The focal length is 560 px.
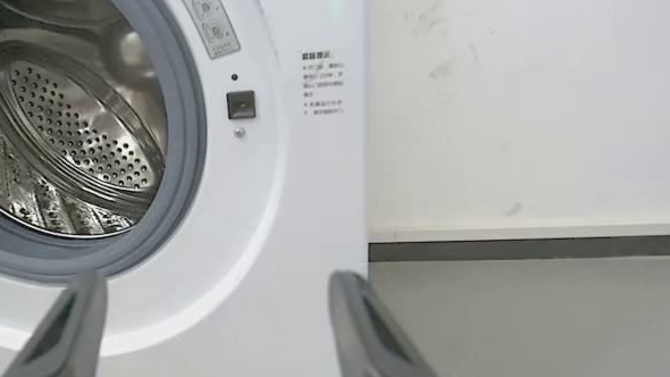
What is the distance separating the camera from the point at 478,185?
112.7 centimetres

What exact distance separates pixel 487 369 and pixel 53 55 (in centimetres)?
79.2

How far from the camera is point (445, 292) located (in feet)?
3.531

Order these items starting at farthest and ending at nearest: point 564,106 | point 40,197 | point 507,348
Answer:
1. point 564,106
2. point 507,348
3. point 40,197

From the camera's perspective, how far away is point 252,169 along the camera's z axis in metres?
0.480

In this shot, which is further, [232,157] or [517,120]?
[517,120]

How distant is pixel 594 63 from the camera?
3.420ft

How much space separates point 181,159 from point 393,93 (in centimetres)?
64.5

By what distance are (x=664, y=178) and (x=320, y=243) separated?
2.806ft

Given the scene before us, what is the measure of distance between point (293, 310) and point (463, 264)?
0.714 meters

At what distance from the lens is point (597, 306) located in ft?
3.374

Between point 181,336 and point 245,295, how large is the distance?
8.5cm

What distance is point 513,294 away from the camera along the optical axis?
1.065m

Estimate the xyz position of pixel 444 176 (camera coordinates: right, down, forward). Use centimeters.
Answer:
(19.3, -1.9, 112.0)

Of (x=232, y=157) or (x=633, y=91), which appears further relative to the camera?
(x=633, y=91)

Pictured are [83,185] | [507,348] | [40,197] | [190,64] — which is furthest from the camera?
[507,348]

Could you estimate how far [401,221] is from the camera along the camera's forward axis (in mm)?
1158

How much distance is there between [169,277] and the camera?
1.713 ft

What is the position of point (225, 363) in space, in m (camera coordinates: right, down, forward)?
(-0.107, 0.174, 0.540)

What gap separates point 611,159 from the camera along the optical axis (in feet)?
3.631

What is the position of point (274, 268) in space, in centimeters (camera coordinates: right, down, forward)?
(-5.3, 7.0, 49.7)

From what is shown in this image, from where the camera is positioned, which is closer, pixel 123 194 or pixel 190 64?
pixel 190 64

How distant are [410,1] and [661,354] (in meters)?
0.659
